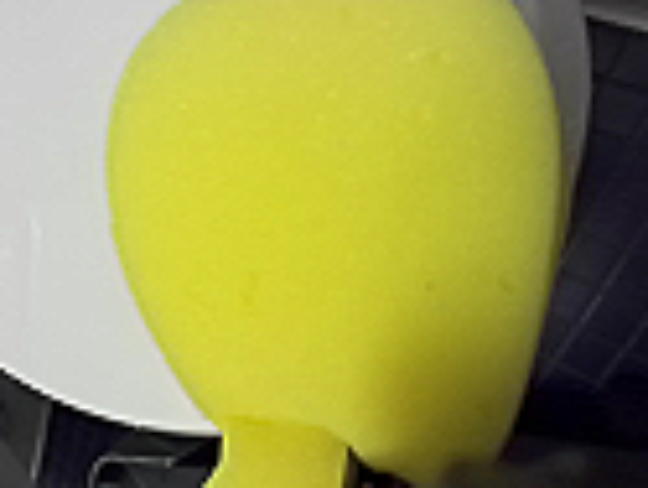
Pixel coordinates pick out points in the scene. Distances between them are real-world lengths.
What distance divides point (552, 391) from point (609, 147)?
0.303 m

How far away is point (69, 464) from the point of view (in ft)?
3.361

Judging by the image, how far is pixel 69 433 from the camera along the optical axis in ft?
3.322

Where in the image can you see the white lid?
[12,194]

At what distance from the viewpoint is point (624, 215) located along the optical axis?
0.518m

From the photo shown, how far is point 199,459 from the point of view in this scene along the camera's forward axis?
503 millimetres

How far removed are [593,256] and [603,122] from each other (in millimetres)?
156

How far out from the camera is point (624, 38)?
1.638ft

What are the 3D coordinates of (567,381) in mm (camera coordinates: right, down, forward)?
(306, 172, 567)

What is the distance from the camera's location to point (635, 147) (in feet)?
1.660

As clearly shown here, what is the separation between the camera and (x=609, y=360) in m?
0.543

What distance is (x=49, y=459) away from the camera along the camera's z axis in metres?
1.052

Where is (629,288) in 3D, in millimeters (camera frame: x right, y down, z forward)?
(355, 51, 525)

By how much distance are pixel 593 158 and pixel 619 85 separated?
3.20 inches

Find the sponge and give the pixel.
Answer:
(339,220)

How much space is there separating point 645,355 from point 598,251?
13.0cm
